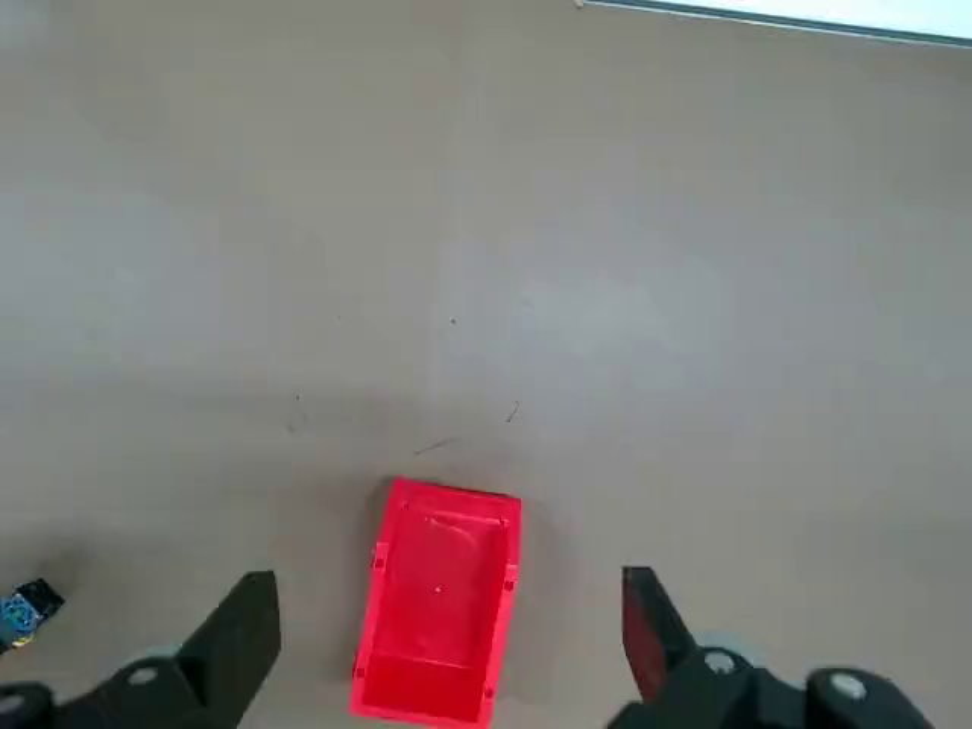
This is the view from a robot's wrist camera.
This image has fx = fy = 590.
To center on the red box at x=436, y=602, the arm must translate left.
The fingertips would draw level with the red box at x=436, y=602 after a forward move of 351 millimeters.
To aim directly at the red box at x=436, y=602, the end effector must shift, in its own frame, down.
